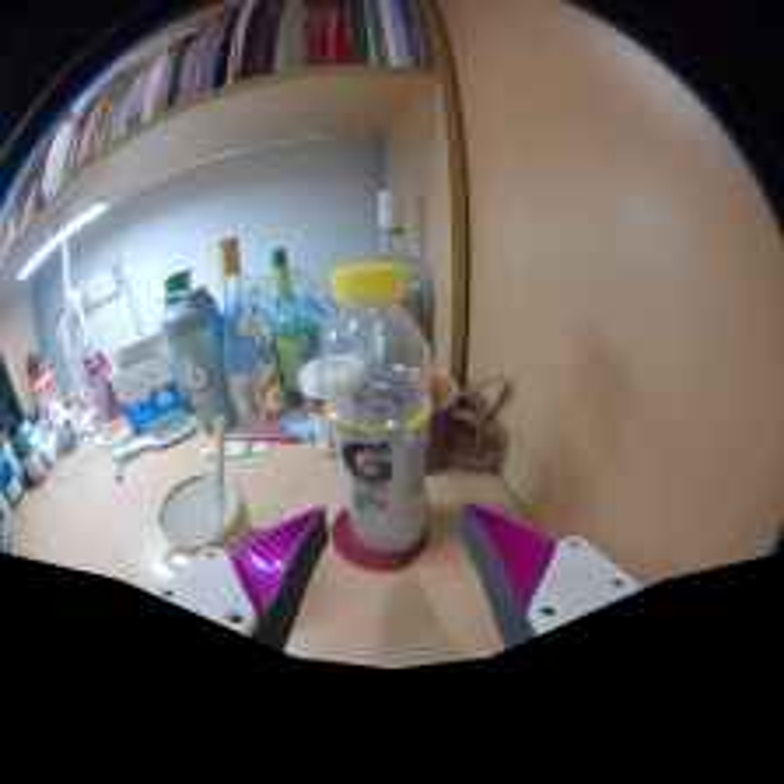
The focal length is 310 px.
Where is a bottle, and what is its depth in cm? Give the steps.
Position in the image: (379, 421)
Endpoints: (323, 407), (428, 407)
Size in the image = 428 - 323 = 105 px
Physical size: about 6.3 cm
Distance from the camera = focal length * physical size / size in the image = 310 * 6.3 / 105 = 18.6 cm
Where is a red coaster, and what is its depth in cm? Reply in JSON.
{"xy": [379, 561], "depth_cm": 25.1}
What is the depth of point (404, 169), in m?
0.385
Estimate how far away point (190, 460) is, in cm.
37.3
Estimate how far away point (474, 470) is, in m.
0.359
